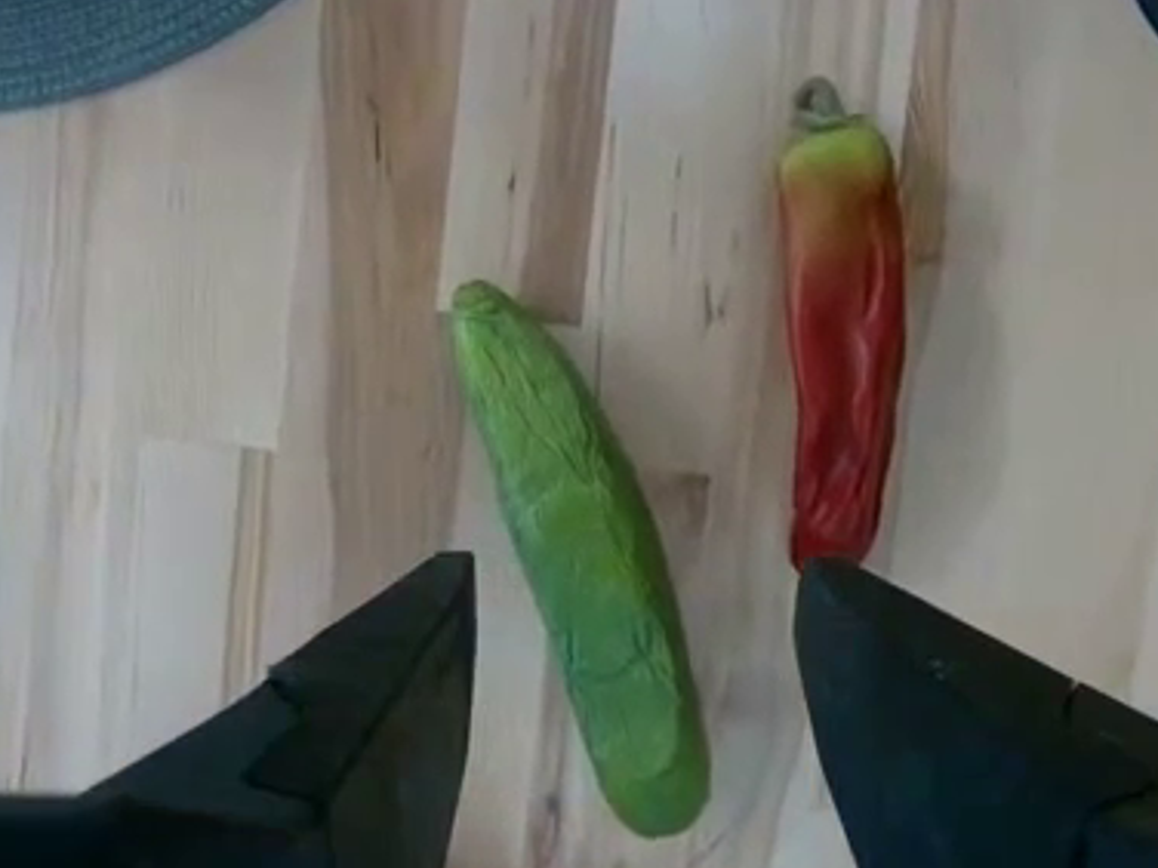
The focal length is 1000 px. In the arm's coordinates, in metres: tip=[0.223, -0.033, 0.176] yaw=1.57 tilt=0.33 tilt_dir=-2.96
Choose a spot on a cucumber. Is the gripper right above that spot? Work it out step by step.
Cucumber: at (583, 561)
Going straight down, the gripper lands at: (640, 484)
Gap right in the picture ~ -0.015 m
Gap up in the picture ~ -0.020 m
Picture right, in the arm's axes = (cos(yaw), sin(yaw)) = (cos(1.57), sin(1.57)) = (0.001, 1.000)
Picture up, in the arm's axes = (-sin(yaw), cos(yaw)) = (-1.000, 0.001)
Move = gap right * picture right + gap up * picture up = -0.015 * (0.001, 1.000) + (-0.020) * (-1.000, 0.001) = (0.020, -0.015) m
Goal = tip + move = (0.223, -0.033) + (0.020, -0.015) = (0.243, -0.048) m
Distance to move = sqrt(0.020**2 + (-0.015)**2) = 0.025 m
Lined up (within 0.02 m)? 0.025 >= 0.02, so no
